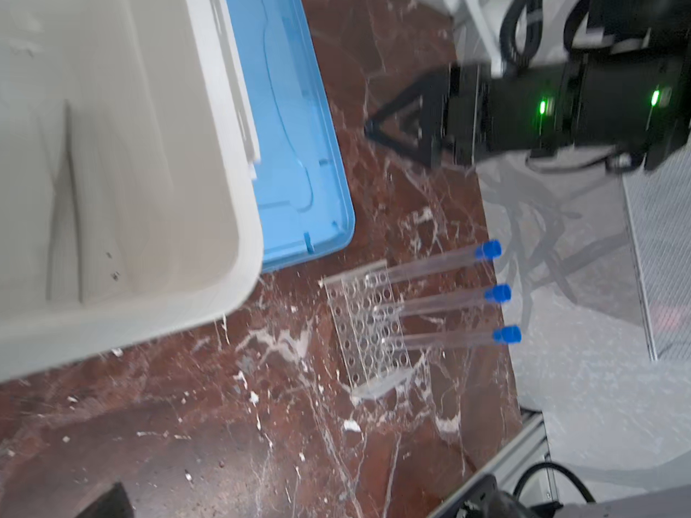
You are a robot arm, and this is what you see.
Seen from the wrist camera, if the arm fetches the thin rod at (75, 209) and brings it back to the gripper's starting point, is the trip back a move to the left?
no
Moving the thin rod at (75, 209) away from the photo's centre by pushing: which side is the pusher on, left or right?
right
